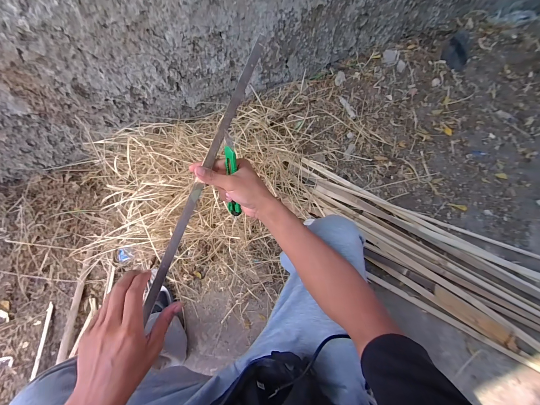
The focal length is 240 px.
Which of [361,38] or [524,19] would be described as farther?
[524,19]

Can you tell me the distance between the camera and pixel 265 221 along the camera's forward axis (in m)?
0.407

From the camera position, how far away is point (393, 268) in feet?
2.812

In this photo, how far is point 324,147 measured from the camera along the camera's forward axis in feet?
3.428

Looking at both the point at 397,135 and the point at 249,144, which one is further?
the point at 397,135

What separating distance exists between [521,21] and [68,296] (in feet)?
8.404

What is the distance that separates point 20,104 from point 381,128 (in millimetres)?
1320

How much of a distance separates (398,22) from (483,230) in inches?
38.59

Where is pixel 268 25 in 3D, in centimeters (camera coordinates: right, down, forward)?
(-0.7, -62.9, 85.2)

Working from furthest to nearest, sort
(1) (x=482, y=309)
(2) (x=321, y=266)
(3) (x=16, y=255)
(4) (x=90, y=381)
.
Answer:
(3) (x=16, y=255)
(1) (x=482, y=309)
(2) (x=321, y=266)
(4) (x=90, y=381)

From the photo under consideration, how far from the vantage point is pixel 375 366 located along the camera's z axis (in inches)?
12.57

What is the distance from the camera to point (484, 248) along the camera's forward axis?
891mm

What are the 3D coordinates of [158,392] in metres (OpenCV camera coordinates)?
(-0.202, 0.345, 0.435)

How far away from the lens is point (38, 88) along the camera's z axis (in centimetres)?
71.7

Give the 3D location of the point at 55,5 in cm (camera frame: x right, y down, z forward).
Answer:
(-52.1, -47.9, 58.4)

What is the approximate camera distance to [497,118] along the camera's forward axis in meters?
1.141

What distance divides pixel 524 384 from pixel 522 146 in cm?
95.8

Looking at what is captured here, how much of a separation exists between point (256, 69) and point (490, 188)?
108.4 cm

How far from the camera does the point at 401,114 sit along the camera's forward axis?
44.02 inches

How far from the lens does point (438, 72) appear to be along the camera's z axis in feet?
3.928

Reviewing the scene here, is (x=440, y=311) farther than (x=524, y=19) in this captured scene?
No

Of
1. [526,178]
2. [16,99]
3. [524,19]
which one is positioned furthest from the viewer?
[524,19]

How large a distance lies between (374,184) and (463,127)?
0.550m
